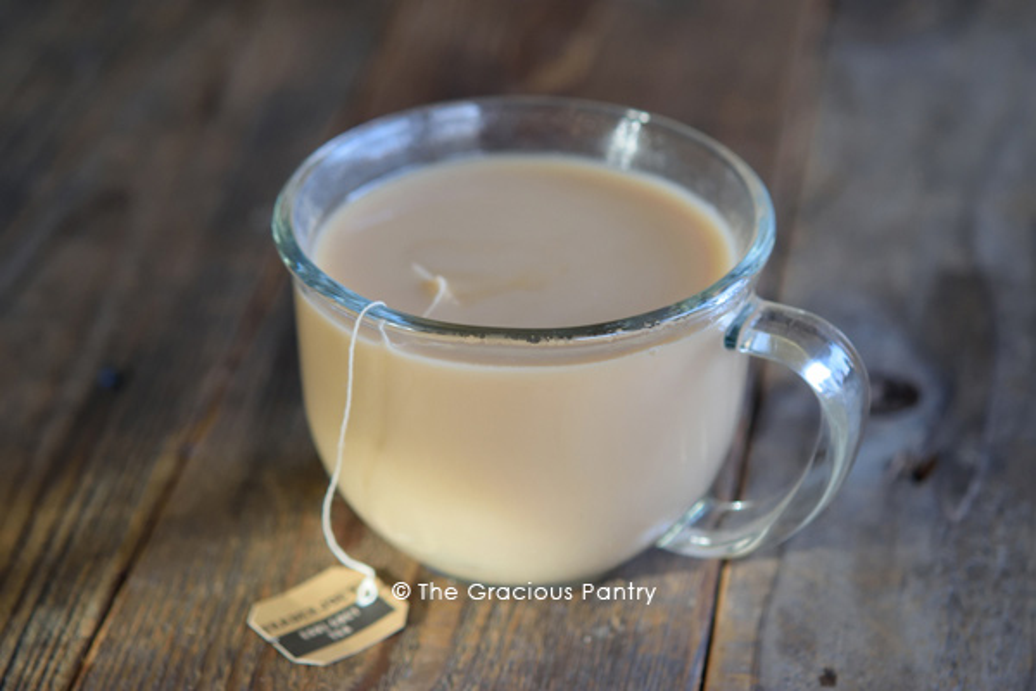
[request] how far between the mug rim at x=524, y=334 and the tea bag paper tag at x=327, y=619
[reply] 88 millimetres
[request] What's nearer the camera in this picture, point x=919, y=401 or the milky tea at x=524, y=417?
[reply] the milky tea at x=524, y=417
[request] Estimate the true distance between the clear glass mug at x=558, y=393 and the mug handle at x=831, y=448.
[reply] 64 millimetres
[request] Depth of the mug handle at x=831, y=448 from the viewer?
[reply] 399 millimetres
